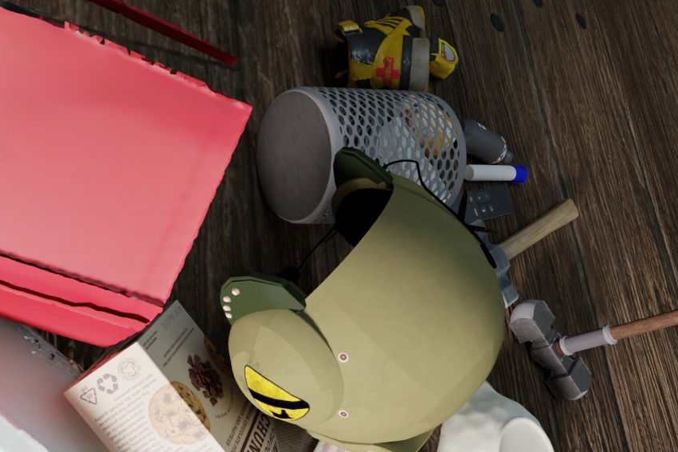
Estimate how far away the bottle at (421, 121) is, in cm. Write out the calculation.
Opposite edges: (428, 93), (429, 159)
Real size parallel to the image plane ~ 8.8 cm
Apparent size = sqrt((429 - 428)**2 + (159 - 93)**2) = 66 px
Focal length ~ 730 px
Distance from the camera = focal length * real size / apparent size = 730 * 8.8 / 66 = 97.3 cm
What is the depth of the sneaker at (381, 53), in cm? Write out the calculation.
Opposite edges: (337, 49), (429, 49)
Real size parallel to the image plane ~ 12.3 cm
Apparent size = 429 - 337 = 92 px
Distance from the camera = focal length * real size / apparent size = 730 * 12.3 / 92 = 97.6 cm
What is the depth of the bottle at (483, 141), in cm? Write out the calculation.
Opposite edges: (460, 123), (513, 154)
Real size parallel to the image plane ~ 9.0 cm
Apparent size = sqrt((513 - 460)**2 + (154 - 123)**2) = 61 px
Distance from the camera = focal length * real size / apparent size = 730 * 9.0 / 61 = 107.7 cm
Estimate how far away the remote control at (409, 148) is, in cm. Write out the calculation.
Opposite edges: (379, 130), (450, 199)
Real size parallel to the image plane ~ 12.8 cm
Apparent size = sqrt((450 - 379)**2 + (199 - 130)**2) = 99 px
Distance from the camera = focal length * real size / apparent size = 730 * 12.8 / 99 = 94.4 cm
